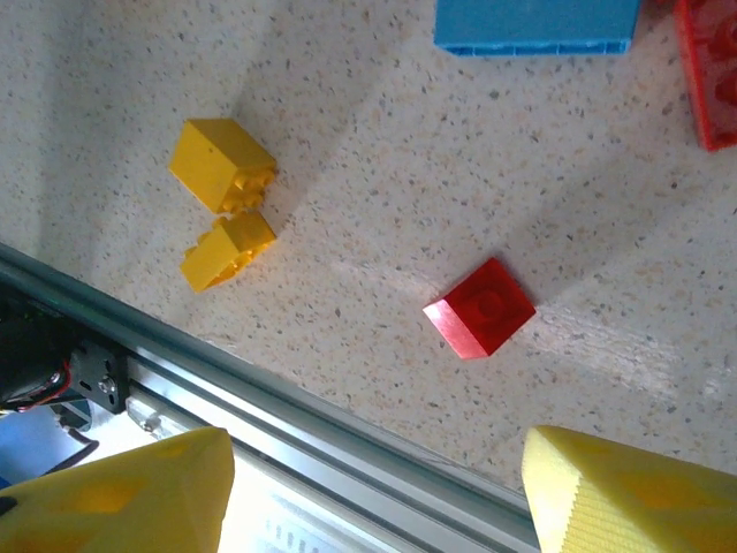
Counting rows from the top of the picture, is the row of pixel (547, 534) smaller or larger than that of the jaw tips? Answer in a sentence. The row number is larger for pixel (547, 534).
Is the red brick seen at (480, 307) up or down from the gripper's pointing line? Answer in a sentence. The gripper should go down.
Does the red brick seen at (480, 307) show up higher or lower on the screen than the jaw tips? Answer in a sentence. The red brick seen at (480, 307) is higher in the photo.
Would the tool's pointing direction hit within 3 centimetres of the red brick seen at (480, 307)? no
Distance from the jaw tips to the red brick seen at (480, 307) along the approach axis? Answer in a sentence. That'd be 10.2 centimetres.
